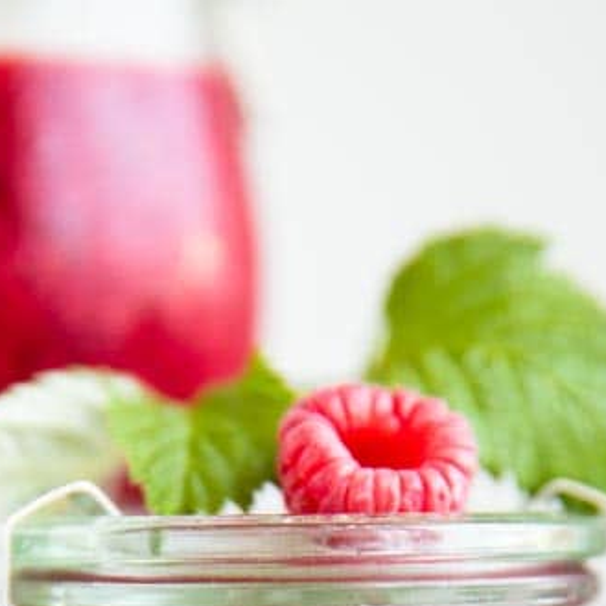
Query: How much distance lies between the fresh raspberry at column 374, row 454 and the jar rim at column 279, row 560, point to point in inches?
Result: Approximately 0.8 inches
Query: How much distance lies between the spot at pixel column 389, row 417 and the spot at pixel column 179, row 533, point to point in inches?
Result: Approximately 1.1 inches
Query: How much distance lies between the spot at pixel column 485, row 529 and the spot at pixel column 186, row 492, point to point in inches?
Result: Approximately 1.4 inches
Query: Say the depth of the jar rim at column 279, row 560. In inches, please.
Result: Approximately 13.8 inches
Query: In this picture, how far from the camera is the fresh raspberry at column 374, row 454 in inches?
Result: Approximately 14.2 inches
